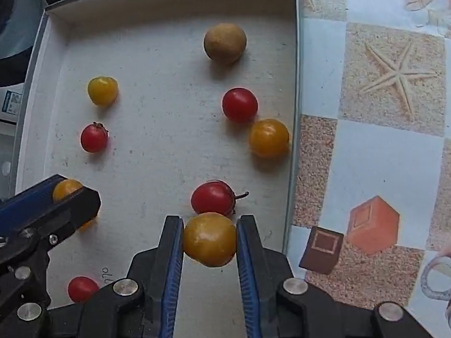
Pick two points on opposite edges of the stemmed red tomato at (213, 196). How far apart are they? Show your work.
Real size ≈ 2.4 cm
Edge pixels: (192, 195), (237, 199)
Size in the image = √((237 - 192)² + (199 - 195)²) = 45 px
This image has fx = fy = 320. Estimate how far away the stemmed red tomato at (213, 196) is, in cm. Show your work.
Distance = focal length · real size / size in the image = 320 · 2.4 / 45 = 17.1 cm
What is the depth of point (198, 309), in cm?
18.1
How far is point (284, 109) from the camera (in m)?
0.180
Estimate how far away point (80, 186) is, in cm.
16.6
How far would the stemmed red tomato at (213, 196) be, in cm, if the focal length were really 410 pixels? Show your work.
Distance = focal length · real size / size in the image = 410 · 2.4 / 45 = 21.9 cm
